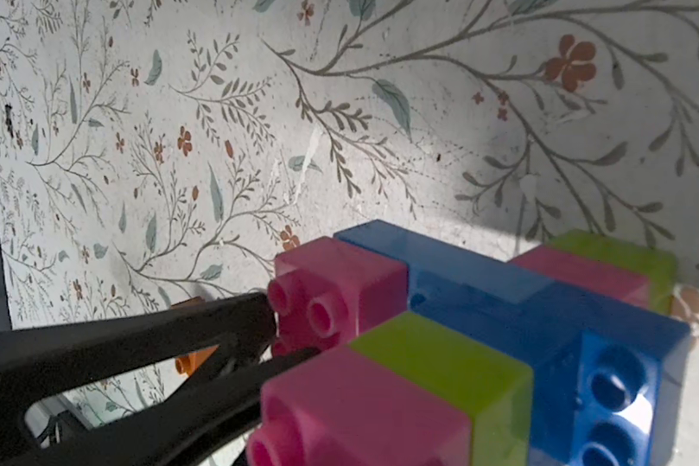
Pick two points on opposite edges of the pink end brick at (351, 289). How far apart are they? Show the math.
Real span ≈ 3.7 cm
Edge pixels: (270, 300), (407, 282)
Span in pixels = sqrt((407 - 270)^2 + (300 - 282)^2) = 138 px
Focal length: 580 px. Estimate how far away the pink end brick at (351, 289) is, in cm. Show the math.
Depth = focal length * real span / span in pixels = 580 * 3.7 / 138 = 15.6 cm
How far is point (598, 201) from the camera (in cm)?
17.6
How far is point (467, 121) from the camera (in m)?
0.203
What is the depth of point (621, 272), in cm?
15.3
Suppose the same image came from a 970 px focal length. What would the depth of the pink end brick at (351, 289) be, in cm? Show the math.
Depth = focal length * real span / span in pixels = 970 * 3.7 / 138 = 26.0 cm
